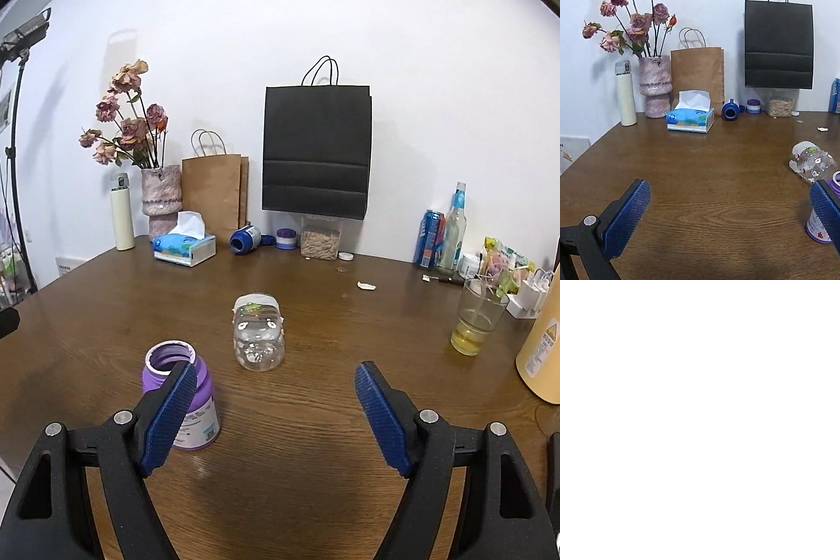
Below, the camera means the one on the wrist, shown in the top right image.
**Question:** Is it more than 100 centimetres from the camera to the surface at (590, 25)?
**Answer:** no

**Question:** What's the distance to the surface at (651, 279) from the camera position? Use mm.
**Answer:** 185

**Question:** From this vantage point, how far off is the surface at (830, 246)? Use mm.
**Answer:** 191

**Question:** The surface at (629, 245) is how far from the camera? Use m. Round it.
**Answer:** 0.23

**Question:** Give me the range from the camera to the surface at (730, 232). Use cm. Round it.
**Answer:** 25

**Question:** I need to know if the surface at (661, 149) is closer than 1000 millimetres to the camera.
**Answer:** yes

